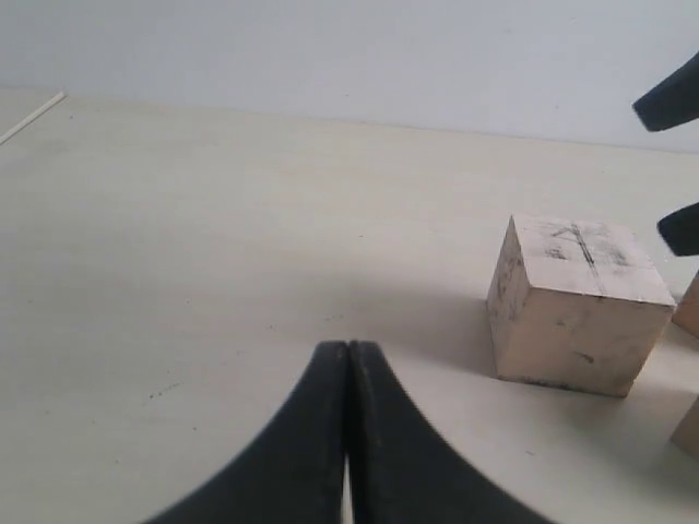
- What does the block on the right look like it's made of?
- It looks like it's made of wood, with a pale, worn surface.
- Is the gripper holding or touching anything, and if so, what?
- The gripper doesn't appear to be holding or touching anything.
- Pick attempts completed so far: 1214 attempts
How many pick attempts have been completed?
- 1214 attempts
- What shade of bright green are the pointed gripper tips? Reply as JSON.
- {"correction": "The pointed gripper tips are not bright green.", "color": "black or very dark grey"}
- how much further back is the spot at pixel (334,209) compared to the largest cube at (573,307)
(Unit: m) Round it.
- About 0.20 metres further away.
